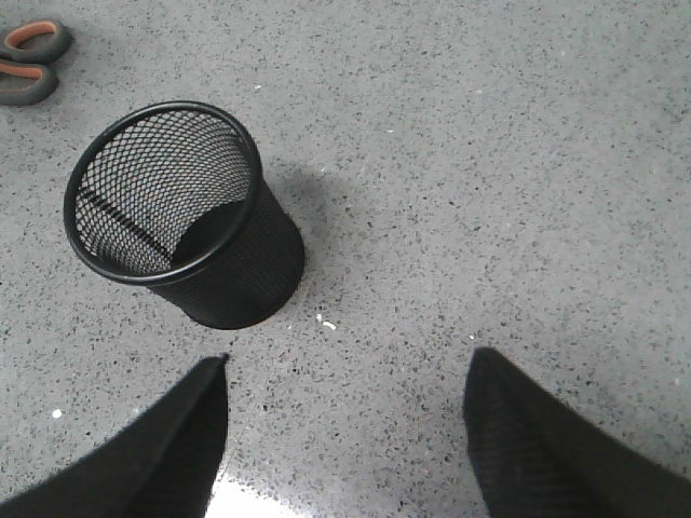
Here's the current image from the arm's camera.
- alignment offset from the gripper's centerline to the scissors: Left: 243 millimeters; up: 61 millimeters.
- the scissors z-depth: 403 millimeters.
